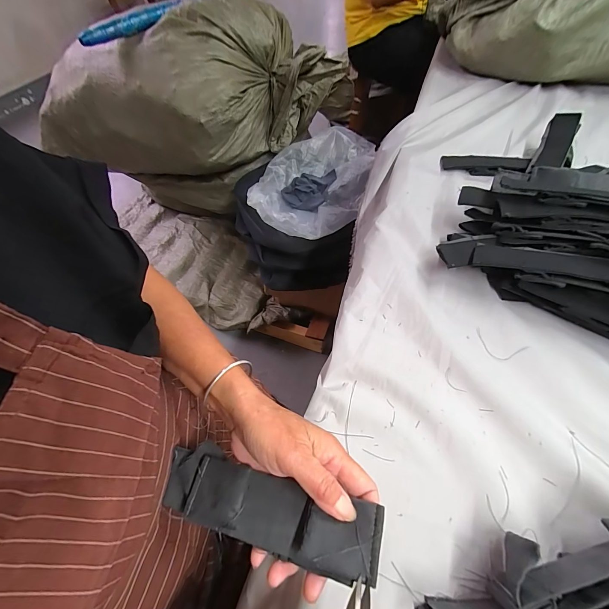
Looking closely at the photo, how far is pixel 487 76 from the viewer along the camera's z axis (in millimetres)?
771

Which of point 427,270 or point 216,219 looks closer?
point 427,270

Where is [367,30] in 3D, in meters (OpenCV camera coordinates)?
(0.223, -0.972, 1.099)

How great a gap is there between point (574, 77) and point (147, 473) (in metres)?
1.043

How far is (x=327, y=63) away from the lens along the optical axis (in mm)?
1017

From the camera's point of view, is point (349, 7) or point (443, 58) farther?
point (349, 7)

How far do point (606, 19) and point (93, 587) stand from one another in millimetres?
1117

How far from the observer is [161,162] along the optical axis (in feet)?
3.357

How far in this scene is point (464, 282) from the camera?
0.419m

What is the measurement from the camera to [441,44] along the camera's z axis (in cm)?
90.8

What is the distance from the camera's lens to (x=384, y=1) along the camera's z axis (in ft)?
3.310

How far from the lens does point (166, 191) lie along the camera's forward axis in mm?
1217

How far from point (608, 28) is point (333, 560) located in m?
1.022

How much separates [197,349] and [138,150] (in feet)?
3.238

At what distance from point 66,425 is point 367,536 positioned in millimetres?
201

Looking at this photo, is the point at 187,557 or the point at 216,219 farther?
the point at 216,219

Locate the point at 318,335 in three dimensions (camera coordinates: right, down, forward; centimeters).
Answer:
(4.9, 10.9, 111.2)

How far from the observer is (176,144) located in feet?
3.048

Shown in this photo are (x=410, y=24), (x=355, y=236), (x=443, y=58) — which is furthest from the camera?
(x=410, y=24)

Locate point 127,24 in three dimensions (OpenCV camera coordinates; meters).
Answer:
(-0.487, -0.771, 0.848)

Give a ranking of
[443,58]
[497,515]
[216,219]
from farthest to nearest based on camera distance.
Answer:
[216,219] → [443,58] → [497,515]

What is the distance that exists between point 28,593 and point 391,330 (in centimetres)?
35.2

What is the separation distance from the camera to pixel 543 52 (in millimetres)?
665
